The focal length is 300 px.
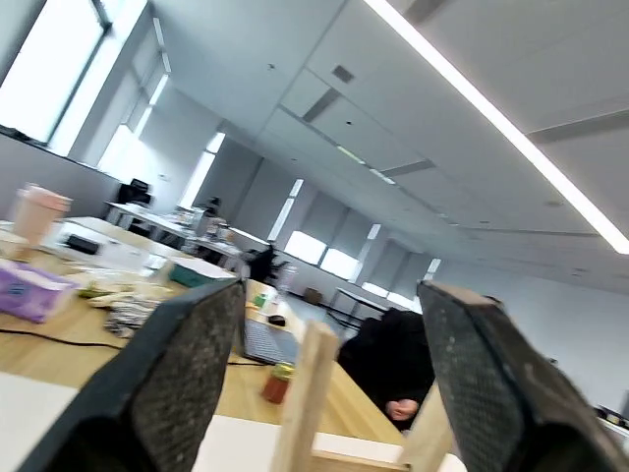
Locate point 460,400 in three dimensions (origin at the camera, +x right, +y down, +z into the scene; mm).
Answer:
(32, 33, 71)

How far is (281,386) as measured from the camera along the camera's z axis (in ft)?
1.98

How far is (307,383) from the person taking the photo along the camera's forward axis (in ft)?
0.70

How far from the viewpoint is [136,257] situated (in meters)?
1.17

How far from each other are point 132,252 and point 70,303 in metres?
0.64

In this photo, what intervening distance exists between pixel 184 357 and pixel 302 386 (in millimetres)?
169

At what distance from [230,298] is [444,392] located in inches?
2.52

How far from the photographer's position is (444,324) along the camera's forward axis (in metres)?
0.08

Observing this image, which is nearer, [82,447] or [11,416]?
[82,447]

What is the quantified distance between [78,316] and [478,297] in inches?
29.77

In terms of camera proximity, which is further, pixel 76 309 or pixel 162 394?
pixel 76 309

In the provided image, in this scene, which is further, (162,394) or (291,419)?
(291,419)

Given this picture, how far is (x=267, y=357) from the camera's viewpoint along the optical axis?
80.0 centimetres

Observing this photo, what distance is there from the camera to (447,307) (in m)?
0.08

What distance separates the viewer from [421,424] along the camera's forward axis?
287 millimetres

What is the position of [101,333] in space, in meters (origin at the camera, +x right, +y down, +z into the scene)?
(-0.430, 0.142, 0.576)

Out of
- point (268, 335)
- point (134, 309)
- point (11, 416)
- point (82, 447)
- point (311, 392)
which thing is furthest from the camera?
point (268, 335)

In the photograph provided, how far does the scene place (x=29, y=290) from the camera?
1.682 ft

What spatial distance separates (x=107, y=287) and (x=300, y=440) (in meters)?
0.76

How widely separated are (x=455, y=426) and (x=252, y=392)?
23.91 inches

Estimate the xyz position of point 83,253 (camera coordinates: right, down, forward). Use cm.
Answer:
(-75.5, -2.1, 93.3)

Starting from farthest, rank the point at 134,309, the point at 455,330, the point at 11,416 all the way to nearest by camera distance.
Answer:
the point at 134,309, the point at 11,416, the point at 455,330

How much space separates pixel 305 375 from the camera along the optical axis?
8.52 inches
